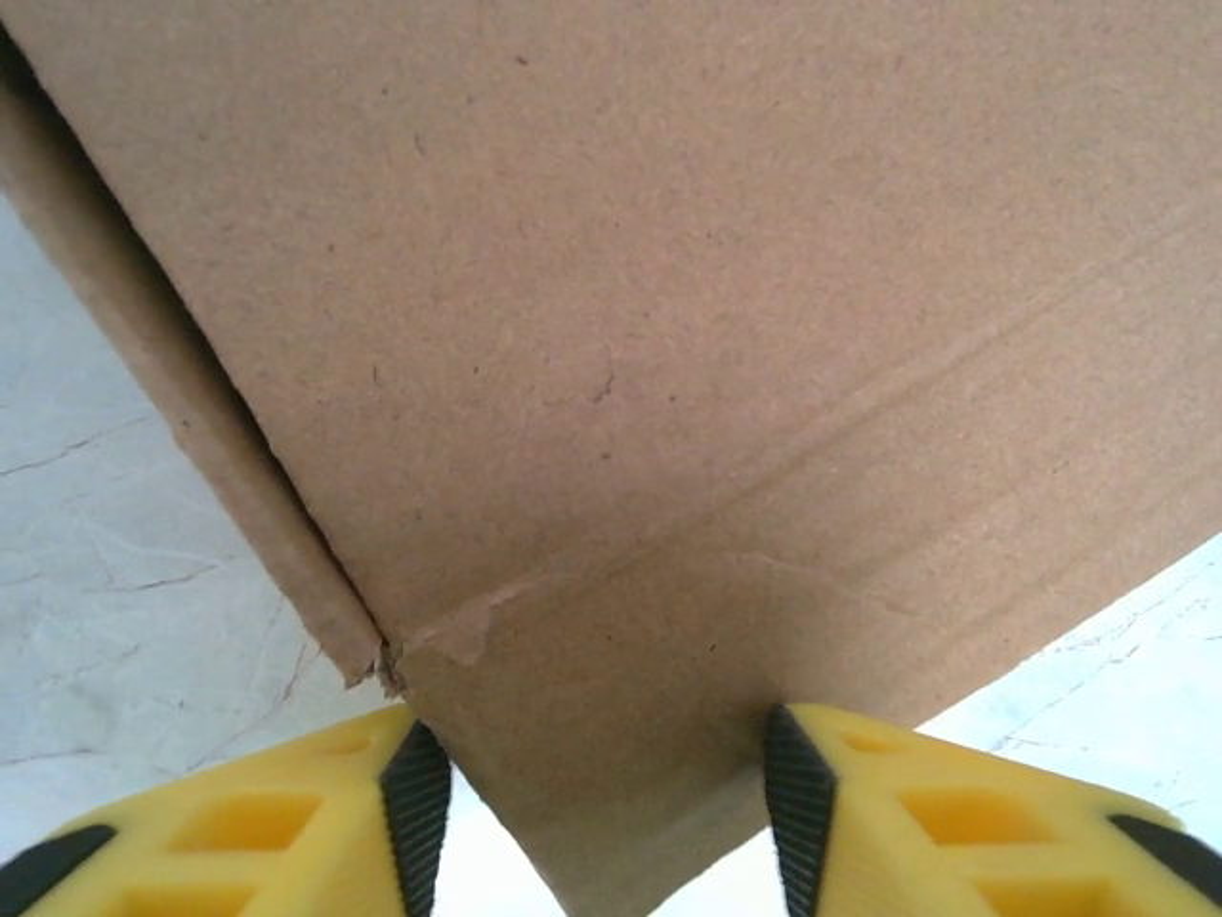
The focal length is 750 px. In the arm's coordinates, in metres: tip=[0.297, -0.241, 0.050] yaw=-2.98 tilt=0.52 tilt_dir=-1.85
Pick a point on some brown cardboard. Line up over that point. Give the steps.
Brown cardboard: at (715, 362)
Going straight down, the gripper lands at: (606, 744)
Offset right in the picture ~ 0.009 m
Offset up in the picture ~ 0.045 m
Picture right, in the arm's axes = (cos(yaw), sin(yaw)) = (cos(-2.98), sin(-2.98)) = (-0.987, -0.161)
Picture up, in the arm's axes = (-sin(yaw), cos(yaw)) = (0.161, -0.987)
Move = offset right * picture right + offset up * picture up = 0.009 * (-0.987, -0.161) + 0.045 * (0.161, -0.987) = (-0.002, -0.046) m
Target = tip + move = (0.297, -0.241) + (-0.002, -0.046) = (0.295, -0.287) m
Distance to move = sqrt((-0.002)**2 + (-0.046)**2) = 0.046 m
Already lined up (within 0.02 m)? 0.046 >= 0.02, so no
